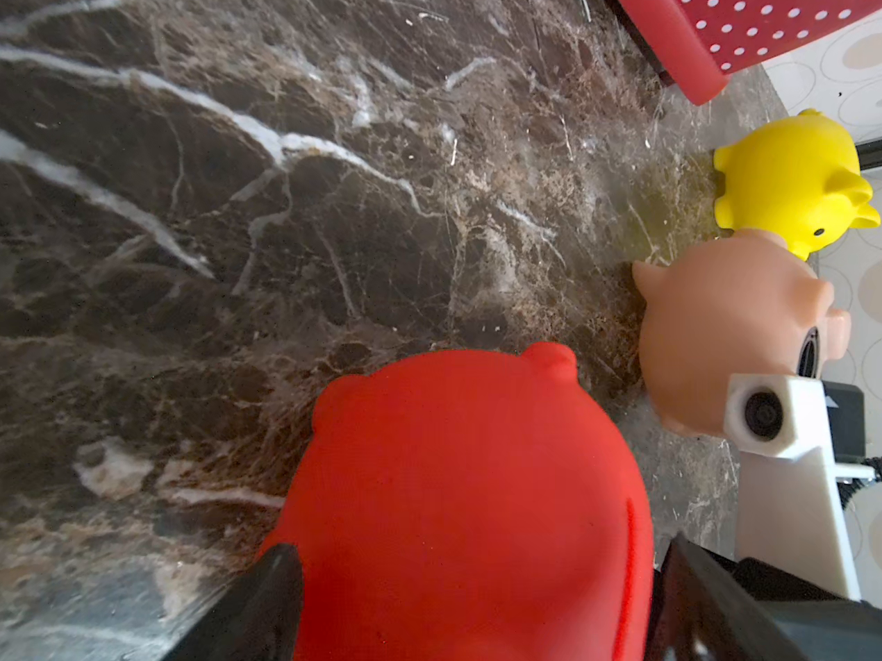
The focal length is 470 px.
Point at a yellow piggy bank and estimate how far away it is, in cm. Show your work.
Position in the image: (796, 189)
Opposite edges: (763, 126), (813, 251)
Span in the image = √((813 − 763)² + (251 − 126)²) = 135 px
Physical span ≈ 11.0 cm
Depth = focal length × physical span ÷ span in the image = 470 × 11.0 ÷ 135 = 38.3 cm
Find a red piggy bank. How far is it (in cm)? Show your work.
Position in the image: (467, 512)
Opposite edges: (266, 540), (651, 531)
Span in the image = √((651 − 266)² + (540 − 531)²) = 385 px
Physical span ≈ 9.2 cm
Depth = focal length × physical span ÷ span in the image = 470 × 9.2 ÷ 385 = 11.2 cm
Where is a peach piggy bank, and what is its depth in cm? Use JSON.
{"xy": [740, 313], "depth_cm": 25.6}
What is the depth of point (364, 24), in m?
0.187
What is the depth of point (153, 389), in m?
0.131
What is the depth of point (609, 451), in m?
0.118
